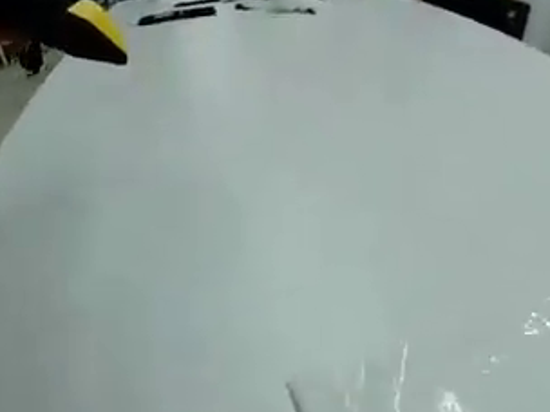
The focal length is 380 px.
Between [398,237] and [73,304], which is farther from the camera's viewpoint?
[398,237]

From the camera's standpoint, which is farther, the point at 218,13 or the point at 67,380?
the point at 218,13

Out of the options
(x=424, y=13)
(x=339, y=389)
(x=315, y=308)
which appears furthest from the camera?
(x=424, y=13)

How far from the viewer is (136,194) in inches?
9.05

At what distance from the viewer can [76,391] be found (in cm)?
12.9

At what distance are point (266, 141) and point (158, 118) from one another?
105 mm

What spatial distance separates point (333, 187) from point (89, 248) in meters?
0.15

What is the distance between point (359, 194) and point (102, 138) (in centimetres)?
21.0

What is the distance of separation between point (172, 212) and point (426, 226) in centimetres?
14.5

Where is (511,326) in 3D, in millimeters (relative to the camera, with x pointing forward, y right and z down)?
(152, 113, 55)

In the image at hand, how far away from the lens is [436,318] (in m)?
0.16

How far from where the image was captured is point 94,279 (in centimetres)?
17.6

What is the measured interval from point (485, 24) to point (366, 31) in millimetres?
1987

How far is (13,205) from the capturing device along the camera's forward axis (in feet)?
0.75

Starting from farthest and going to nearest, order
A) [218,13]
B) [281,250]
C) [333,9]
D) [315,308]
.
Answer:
[333,9], [218,13], [281,250], [315,308]

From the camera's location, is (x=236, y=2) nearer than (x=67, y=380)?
No

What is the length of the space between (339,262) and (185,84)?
0.28m

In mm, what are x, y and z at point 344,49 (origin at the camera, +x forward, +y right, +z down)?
(495, 88, -220)

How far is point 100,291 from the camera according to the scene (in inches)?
6.69

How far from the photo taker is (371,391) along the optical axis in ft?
0.43

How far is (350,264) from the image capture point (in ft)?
0.60

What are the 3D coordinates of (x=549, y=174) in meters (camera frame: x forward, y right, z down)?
(0.270, 0.233, -0.038)

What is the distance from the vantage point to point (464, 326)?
15.3cm
